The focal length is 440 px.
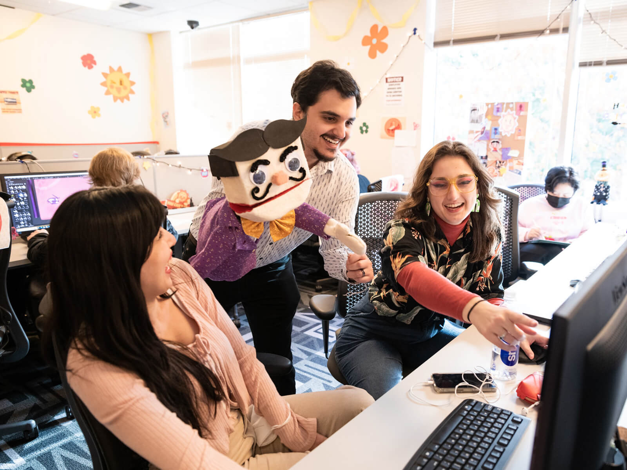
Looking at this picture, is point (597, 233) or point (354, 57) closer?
point (597, 233)

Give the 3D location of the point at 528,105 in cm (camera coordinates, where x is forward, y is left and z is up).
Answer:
(359, -173, 105)

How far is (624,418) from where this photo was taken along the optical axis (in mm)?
913

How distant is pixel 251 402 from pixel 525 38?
359cm

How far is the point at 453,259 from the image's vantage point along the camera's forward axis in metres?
1.41

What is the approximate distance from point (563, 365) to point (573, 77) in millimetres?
3680

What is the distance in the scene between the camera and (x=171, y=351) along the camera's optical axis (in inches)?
36.6

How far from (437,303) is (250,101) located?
4820mm

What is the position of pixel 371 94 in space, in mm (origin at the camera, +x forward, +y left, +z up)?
(4117, -539, 1298)

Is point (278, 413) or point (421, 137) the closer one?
point (278, 413)

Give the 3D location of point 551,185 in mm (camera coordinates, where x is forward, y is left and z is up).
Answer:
(3016, -1618, 334)

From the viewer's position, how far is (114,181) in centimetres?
229

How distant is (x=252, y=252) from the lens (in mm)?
1204

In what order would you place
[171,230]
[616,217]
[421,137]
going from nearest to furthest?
[171,230], [616,217], [421,137]

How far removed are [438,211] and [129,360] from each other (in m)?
1.00

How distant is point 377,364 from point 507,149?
9.92 ft

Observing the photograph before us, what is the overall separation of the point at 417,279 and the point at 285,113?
14.1 ft

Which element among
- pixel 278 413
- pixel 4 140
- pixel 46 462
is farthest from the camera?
pixel 4 140

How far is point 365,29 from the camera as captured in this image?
4039mm

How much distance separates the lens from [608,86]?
3.34m

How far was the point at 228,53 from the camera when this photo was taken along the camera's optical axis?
17.7 ft

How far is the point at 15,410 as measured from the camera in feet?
6.92

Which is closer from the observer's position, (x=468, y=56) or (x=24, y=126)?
(x=468, y=56)
